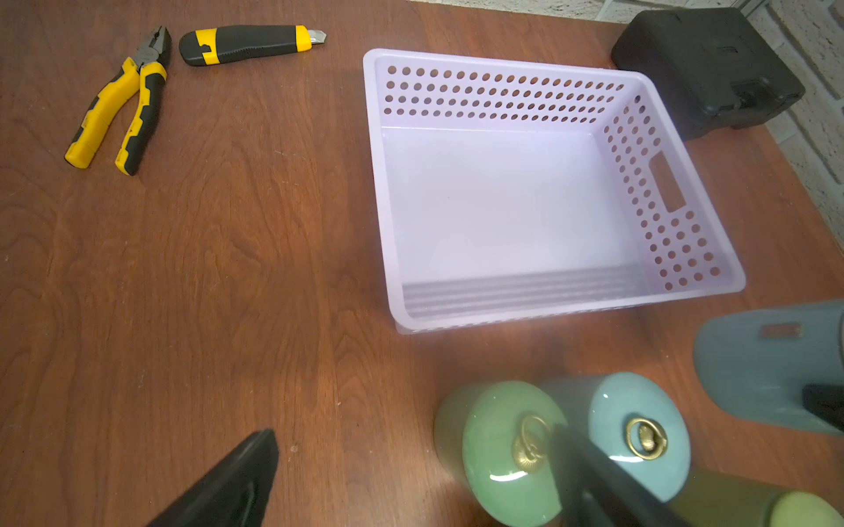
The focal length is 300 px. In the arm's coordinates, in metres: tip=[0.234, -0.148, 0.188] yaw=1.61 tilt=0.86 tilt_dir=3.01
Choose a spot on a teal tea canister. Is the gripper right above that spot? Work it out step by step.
Teal tea canister: at (616, 407)
Spot straight below the gripper: (376, 409)
Error right in the picture ~ 0.158 m
Error up in the picture ~ 0.004 m
Picture right, in the arm's axes = (cos(yaw), sin(yaw)) = (cos(1.61), sin(1.61)) = (-0.039, 0.999)
Picture up, in the arm's axes = (-sin(yaw), cos(yaw)) = (-0.999, -0.039)
Move = error right * picture right + error up * picture up = 0.158 * (-0.039, 0.999) + 0.004 * (-0.999, -0.039) = (-0.010, 0.158) m
Goal = tip + move = (0.234, -0.148) + (-0.010, 0.158) = (0.224, 0.010) m
Length of the move = sqrt((-0.010)**2 + 0.158**2) = 0.158 m
Lined up (within 0.02 m)? 0.158 >= 0.02, so no
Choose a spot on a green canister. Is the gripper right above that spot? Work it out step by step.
Green canister: at (496, 421)
Spot straight below the gripper: (376, 409)
Error right in the picture ~ 0.069 m
Error up in the picture ~ -0.003 m
Picture right, in the arm's axes = (cos(yaw), sin(yaw)) = (cos(1.61), sin(1.61)) = (-0.039, 0.999)
Picture up, in the arm's axes = (-sin(yaw), cos(yaw)) = (-0.999, -0.039)
Move = error right * picture right + error up * picture up = 0.069 * (-0.039, 0.999) + (-0.003) * (-0.999, -0.039) = (0.000, 0.069) m
Goal = tip + move = (0.234, -0.148) + (0.000, 0.069) = (0.234, -0.079) m
Length of the move = sqrt(0.000**2 + 0.069**2) = 0.069 m
Lined up (within 0.02 m)? 0.069 >= 0.02, so no
